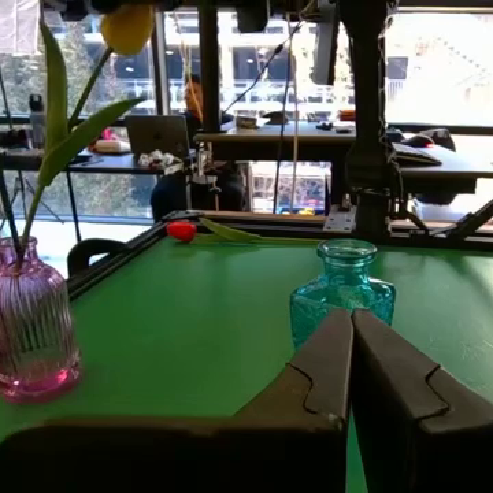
Input: Would the yellow flower at (130,26) be in the half of this photo touching the neighbouring image if the neighbour went on the right?
Output: No
Input: When the wrist drifts left in the image from above the yellow flower at (130,26), is it going away from or toward the pink vase at (28,318)?
Output: Toward
Input: If only the left half of the picture were kept, would the pink vase at (28,318) be cropped out?
Output: No
